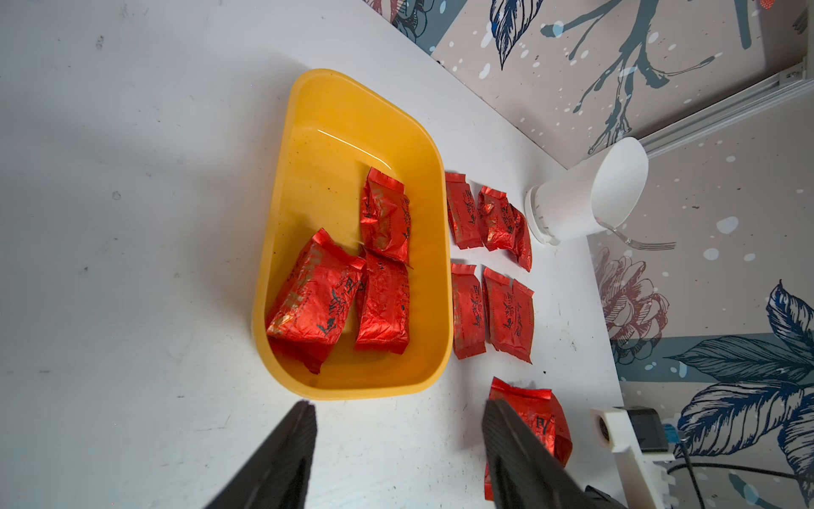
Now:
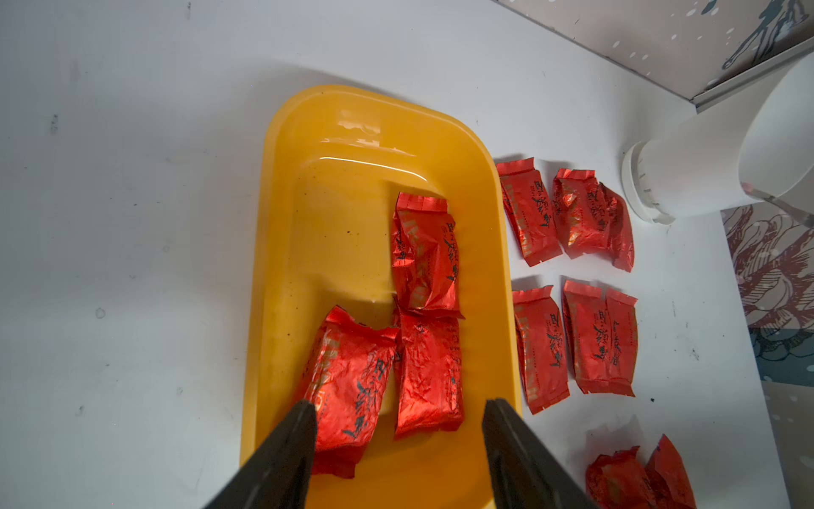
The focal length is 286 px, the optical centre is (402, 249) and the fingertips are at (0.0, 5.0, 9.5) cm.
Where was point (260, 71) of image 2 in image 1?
[270, 56]
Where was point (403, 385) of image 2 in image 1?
[365, 305]
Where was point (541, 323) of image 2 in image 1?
[467, 290]
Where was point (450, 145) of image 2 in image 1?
[412, 141]
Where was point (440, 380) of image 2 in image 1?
[394, 305]
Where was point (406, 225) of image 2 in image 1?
[374, 191]
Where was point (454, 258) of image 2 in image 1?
[408, 222]
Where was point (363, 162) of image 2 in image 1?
[345, 142]
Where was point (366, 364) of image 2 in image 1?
[340, 277]
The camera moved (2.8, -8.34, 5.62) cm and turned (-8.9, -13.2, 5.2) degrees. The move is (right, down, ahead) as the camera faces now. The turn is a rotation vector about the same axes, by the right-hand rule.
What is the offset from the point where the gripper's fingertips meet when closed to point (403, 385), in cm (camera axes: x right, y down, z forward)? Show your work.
In image 1: (365, 305)
Lens distortion: small
Corrected for the turn = (365, 305) rotated by (8.9, 13.2, -5.2) degrees = (434, 260)
Disparity in y = 260 - 385 = -125 px
Pixels from centre = 260 - 249 = 11 px
Depth = (focal length * move down - pixels from centre * move ahead) / disparity = (286 * (-8.34) - 11 * 5.62) / (-125) = (-2385.24 - 61.82) / (-125) = -2447.06 / (-125) = 19.6 cm
Right of the camera ~ 0.1 cm
Down from the camera ~ 8.8 cm
From the fingertips = (right, down, depth) - fingertips = (0.1, 8.8, 19.6) - (0.0, 5.0, 9.5) = (0.1, 3.8, 10.1) cm
Would the fingertips close on that exact spot? no
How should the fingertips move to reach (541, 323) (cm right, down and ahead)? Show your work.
In image 1: (467, 290)
Lens distortion: small
Corrected for the turn = (467, 290) rotated by (8.9, 13.2, -5.2) degrees = (542, 237)
Disparity in y = 237 - 323 = -86 px
Pixels from centre = 237 - 249 = -12 px
Depth = (focal length * move down - pixels from centre * move ahead) / disparity = (286 * (-8.34) - (-12) * 5.62) / (-86) = (-2385.24 - (-67.44)) / (-86) = -2317.8 / (-86) = 27.0 cm
Right of the camera ~ 13.1 cm
Down from the camera ~ 6.6 cm
From the fingertips = (right, down, depth) - fingertips = (13.1, 6.6, 27.0) - (0.0, 5.0, 9.5) = (13.1, 1.6, 17.5) cm
Would the fingertips close on that exact spot? no
